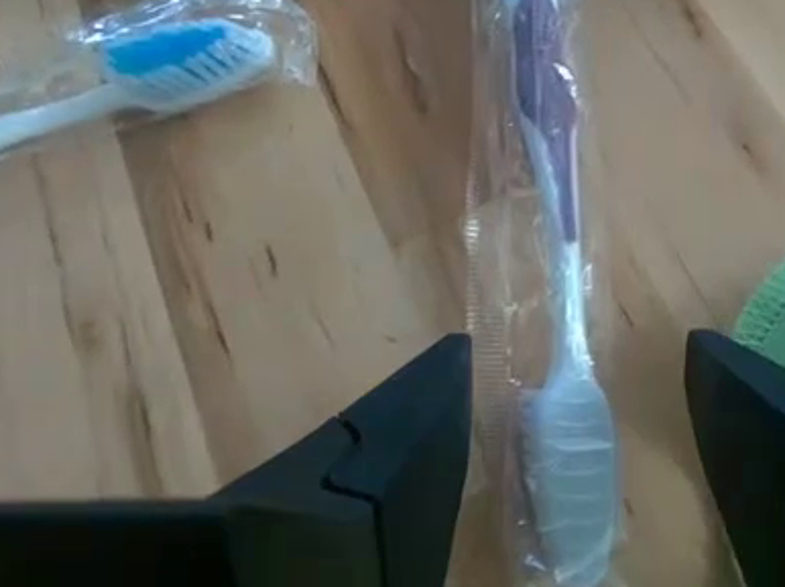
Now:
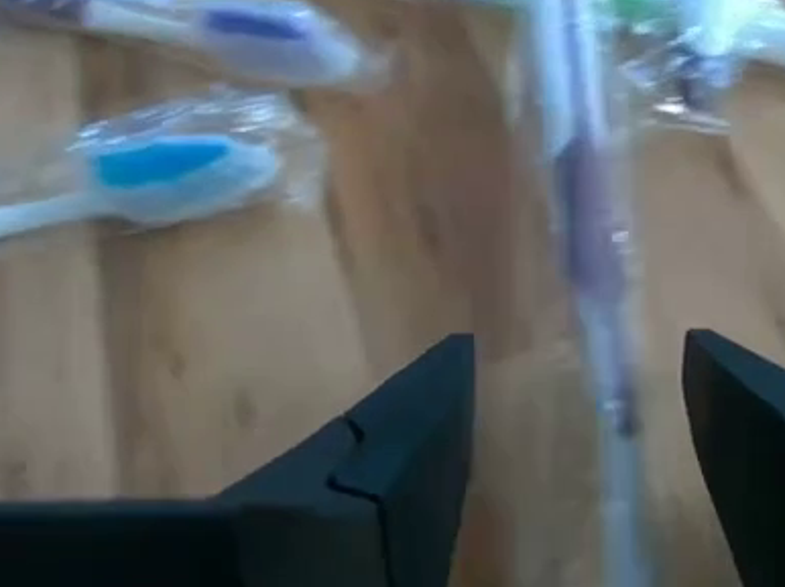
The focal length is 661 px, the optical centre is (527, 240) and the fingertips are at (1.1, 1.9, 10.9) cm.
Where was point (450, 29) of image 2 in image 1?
out of view
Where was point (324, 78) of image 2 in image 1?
out of view
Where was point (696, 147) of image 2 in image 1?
out of view
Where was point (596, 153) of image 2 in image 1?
[550, 2]
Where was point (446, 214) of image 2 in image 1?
[430, 78]
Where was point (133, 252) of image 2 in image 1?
[155, 138]
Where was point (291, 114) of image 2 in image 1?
out of view
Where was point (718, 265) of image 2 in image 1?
[682, 99]
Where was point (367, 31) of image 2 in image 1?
out of view
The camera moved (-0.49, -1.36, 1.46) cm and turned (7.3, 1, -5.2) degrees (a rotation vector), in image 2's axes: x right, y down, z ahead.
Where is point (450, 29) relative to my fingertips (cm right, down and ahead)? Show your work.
Match in image 1: out of view, so can't triangulate
Depth by eye ≈ 15.7 cm
Right of the camera = (x − centre x) × depth / focal length = (450 − 527) × 15.7 / 661 = -1.8 cm
Down from the camera = (y − centre y) × depth / focal length = (29 − 240) × 15.7 / 661 = -5.0 cm
Offset = (right, down, depth) − fingertips = (-1.8, -5.0, 15.7) − (1.1, 1.9, 10.9) = (-2.9, -6.9, 4.8) cm
Is that point where the fingertips would close? no
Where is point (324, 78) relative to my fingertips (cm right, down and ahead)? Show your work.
Match in image 1: out of view, so can't triangulate
Depth by eye ≈ 13.9 cm
Right of the camera = (x − centre x) × depth / focal length = (324 − 527) × 13.9 / 661 = -4.3 cm
Down from the camera = (y − centre y) × depth / focal length = (78 − 240) × 13.9 / 661 = -3.4 cm
Offset = (right, down, depth) − fingertips = (-4.3, -3.4, 13.9) − (1.1, 1.9, 10.9) = (-5.4, -5.3, 3.0) cm
Is that point where the fingertips would close? no
